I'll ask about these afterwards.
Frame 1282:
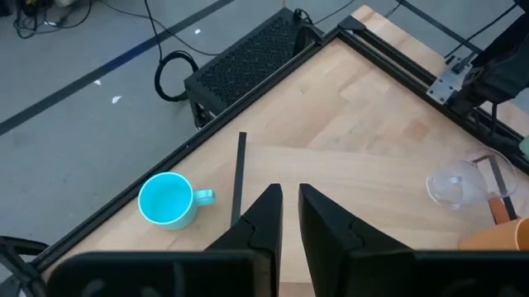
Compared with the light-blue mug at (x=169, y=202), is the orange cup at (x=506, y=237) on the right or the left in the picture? right
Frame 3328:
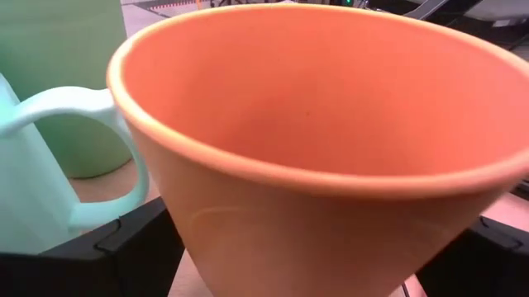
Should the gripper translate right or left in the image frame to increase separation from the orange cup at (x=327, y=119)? left
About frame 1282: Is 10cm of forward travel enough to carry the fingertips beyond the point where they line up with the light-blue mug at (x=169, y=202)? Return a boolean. false
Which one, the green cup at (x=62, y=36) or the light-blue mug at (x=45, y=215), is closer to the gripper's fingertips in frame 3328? the light-blue mug
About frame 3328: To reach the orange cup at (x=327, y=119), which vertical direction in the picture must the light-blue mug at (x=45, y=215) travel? up
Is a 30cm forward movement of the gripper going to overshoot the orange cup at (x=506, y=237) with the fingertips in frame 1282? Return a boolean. true
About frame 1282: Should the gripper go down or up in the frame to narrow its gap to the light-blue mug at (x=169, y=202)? down
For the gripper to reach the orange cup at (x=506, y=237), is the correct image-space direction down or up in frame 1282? down
